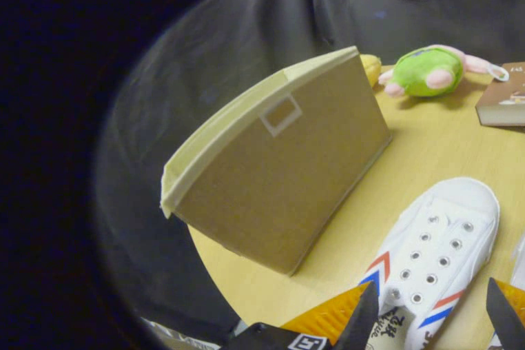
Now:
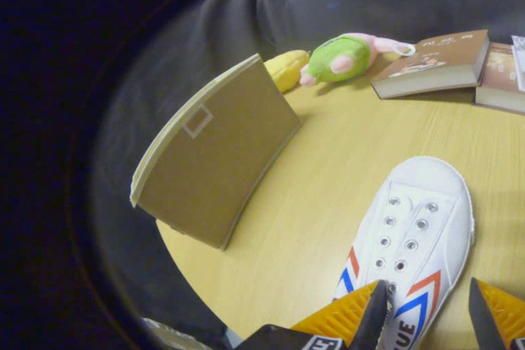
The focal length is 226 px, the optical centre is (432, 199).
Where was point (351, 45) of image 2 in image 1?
[447, 59]
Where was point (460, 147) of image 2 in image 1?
out of view
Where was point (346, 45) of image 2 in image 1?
[442, 59]
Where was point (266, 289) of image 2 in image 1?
hidden
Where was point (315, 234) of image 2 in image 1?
hidden
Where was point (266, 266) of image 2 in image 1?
hidden
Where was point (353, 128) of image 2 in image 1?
[458, 153]
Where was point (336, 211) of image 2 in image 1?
hidden
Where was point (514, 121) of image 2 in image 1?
out of view
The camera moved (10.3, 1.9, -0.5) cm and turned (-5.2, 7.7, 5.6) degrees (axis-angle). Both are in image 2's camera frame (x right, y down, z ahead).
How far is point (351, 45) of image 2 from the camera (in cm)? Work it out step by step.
In image 1: (447, 59)
Lens distortion: too large to triangulate
Estimated depth ≈ 29.5 cm
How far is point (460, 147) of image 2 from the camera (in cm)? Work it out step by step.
In image 1: out of view, so can't triangulate
Estimated depth ≈ 26.1 cm
